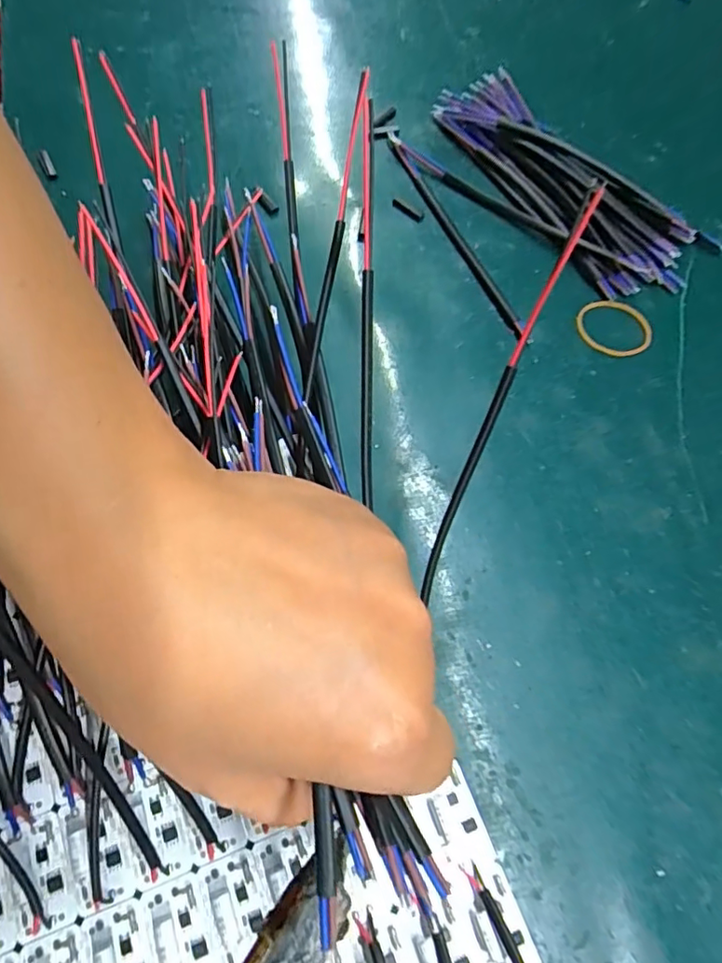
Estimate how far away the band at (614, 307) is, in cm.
25.9
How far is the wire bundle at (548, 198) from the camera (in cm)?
28.2
